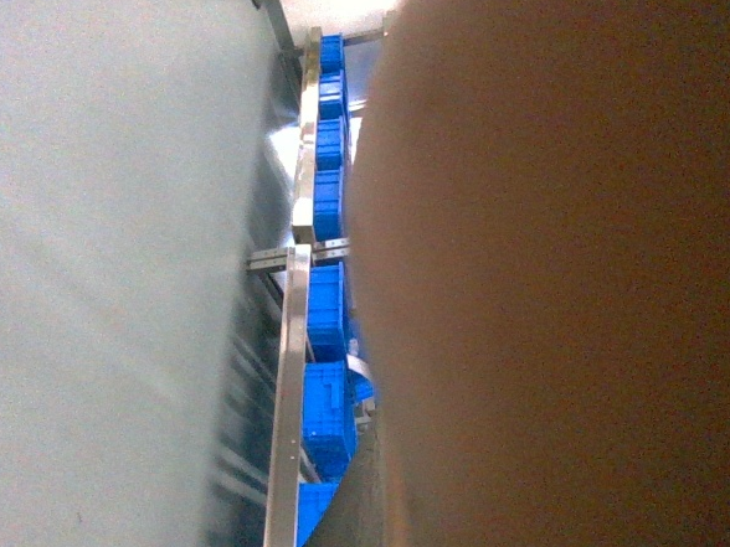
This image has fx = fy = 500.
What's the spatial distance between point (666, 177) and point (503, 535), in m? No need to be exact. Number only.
0.04
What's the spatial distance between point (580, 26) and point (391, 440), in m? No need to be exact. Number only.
0.06
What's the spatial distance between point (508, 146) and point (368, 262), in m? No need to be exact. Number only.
0.03
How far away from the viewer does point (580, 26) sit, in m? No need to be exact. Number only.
0.05
